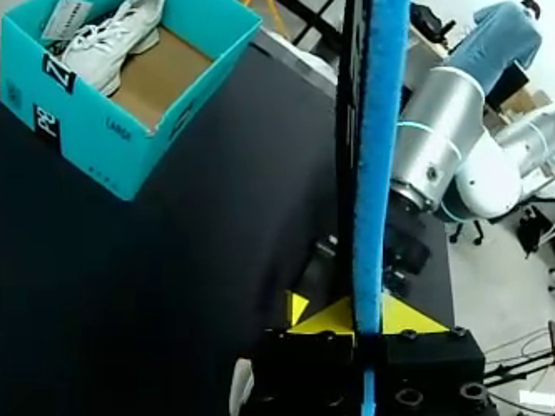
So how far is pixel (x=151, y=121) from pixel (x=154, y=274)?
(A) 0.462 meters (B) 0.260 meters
(B)
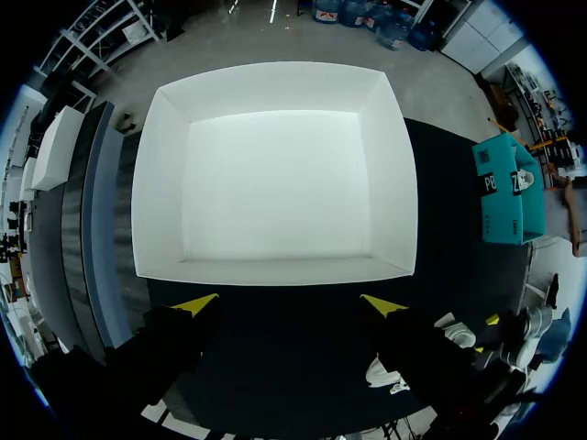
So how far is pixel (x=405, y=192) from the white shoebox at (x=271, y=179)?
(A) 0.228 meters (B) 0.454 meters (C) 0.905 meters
(A)
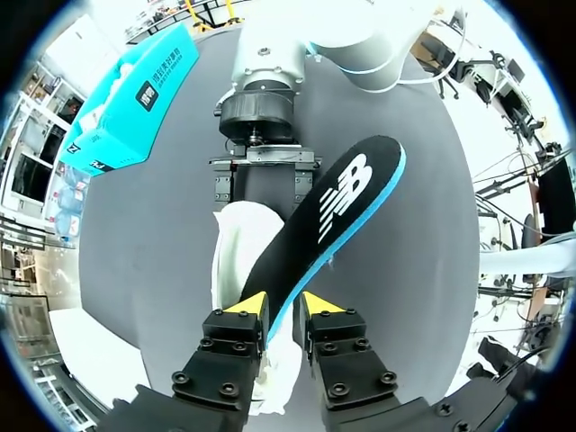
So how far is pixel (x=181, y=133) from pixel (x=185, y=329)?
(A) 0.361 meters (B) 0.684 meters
(A)
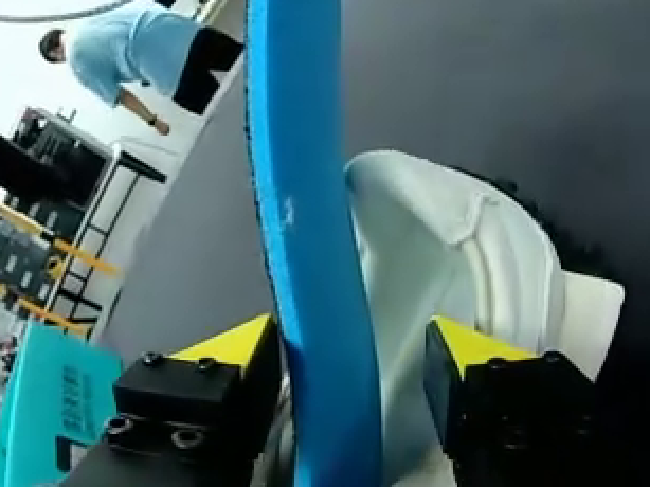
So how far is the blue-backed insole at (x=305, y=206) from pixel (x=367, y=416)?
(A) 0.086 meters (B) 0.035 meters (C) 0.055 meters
(C)
